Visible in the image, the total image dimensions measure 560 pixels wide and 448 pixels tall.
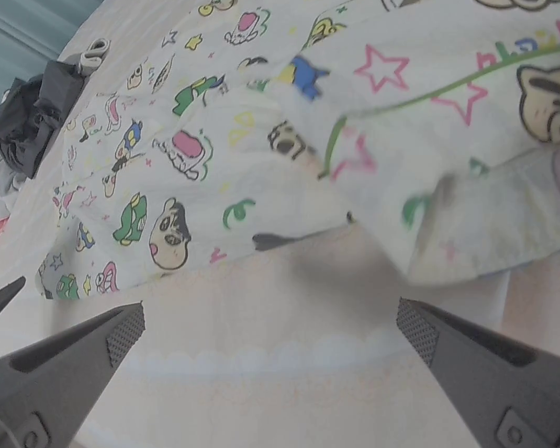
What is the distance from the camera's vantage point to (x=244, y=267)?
16.2cm

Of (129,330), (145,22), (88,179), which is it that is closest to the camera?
(129,330)

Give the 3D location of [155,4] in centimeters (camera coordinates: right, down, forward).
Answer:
(-23.6, -40.4, 37.2)

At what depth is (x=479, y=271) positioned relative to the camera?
10.3 centimetres

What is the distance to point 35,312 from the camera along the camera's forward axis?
13.45 inches

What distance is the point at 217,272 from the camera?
171 millimetres

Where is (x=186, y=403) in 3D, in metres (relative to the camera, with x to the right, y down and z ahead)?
(-0.061, 0.126, 0.168)

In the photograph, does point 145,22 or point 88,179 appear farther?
point 145,22

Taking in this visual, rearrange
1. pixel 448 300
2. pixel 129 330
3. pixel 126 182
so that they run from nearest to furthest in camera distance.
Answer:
pixel 129 330 → pixel 448 300 → pixel 126 182

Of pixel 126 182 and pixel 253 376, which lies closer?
pixel 253 376

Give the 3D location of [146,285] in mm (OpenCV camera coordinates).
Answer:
(-104, 52, 203)

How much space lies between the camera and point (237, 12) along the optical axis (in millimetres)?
214

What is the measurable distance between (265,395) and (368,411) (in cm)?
5.6

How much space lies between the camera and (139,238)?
19.6cm

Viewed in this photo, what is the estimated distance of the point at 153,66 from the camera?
27.6 centimetres

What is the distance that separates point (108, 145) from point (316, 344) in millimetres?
321

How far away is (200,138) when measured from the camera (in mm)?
186

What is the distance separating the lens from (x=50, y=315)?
304 millimetres

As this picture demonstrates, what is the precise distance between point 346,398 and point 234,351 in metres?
0.068

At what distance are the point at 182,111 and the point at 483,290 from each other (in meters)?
0.245

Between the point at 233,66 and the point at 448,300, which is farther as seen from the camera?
the point at 233,66

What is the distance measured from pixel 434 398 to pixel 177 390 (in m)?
0.158
